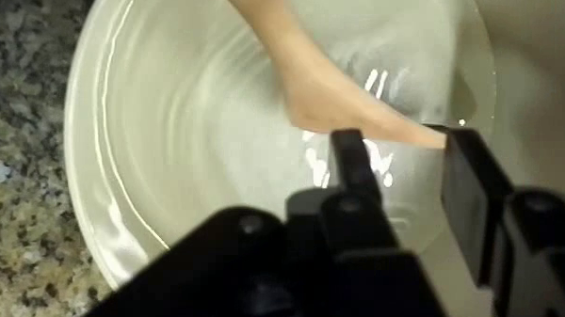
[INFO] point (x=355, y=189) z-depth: 134 mm.
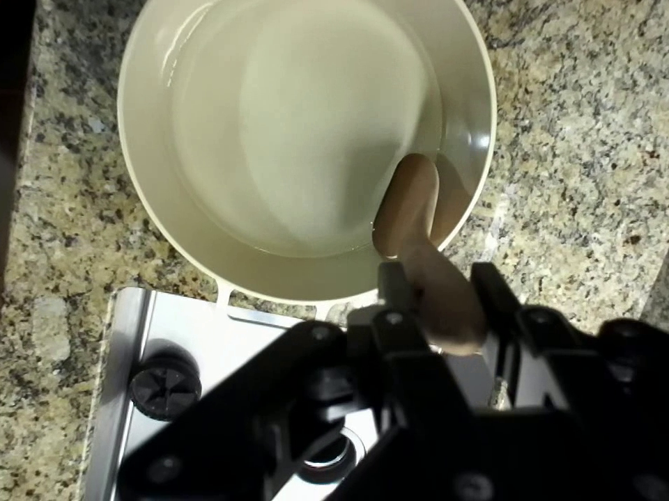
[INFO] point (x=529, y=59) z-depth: 445 mm.
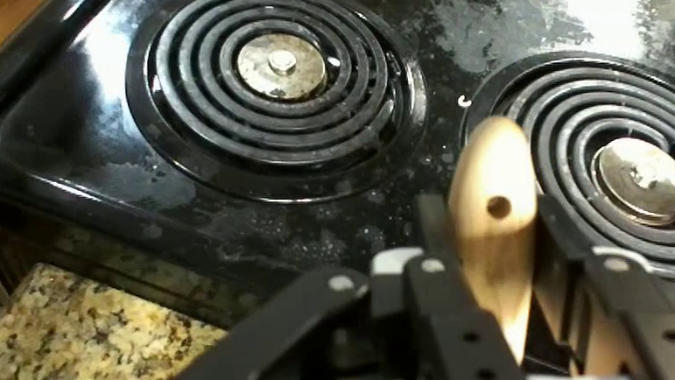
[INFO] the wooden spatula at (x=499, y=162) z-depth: 159 mm.
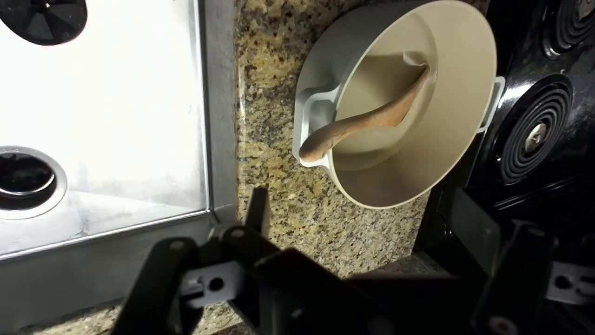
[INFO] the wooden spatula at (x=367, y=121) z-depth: 351 mm.
